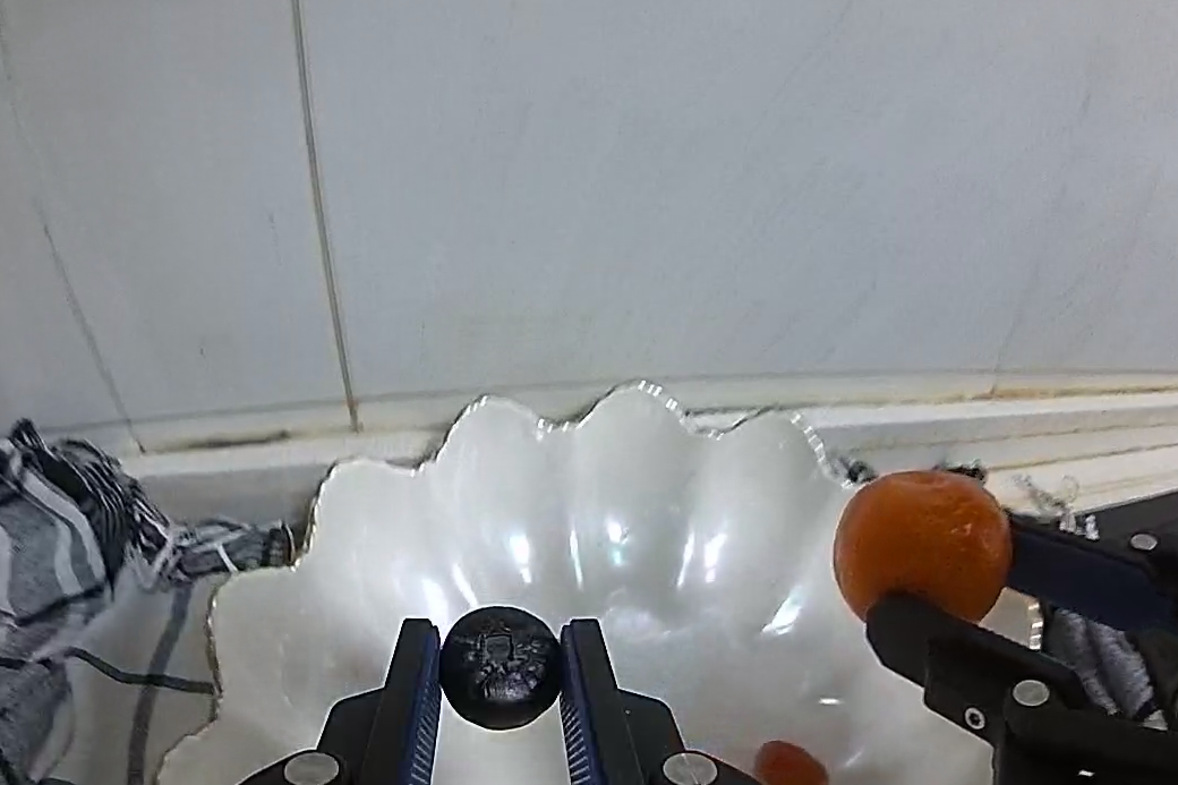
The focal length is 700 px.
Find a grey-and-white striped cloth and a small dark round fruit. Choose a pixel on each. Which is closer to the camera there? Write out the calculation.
Grey-and-white striped cloth: pixel (52, 552), depth ≈ 24.3 cm
Small dark round fruit: pixel (500, 668), depth ≈ 11.1 cm
Depths: 11.1 < 24.3
Answer: small dark round fruit
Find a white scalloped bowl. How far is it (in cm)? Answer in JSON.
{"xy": [620, 485], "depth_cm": 27.7}
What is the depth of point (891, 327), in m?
0.286
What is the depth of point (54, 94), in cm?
17.9
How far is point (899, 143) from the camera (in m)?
0.222
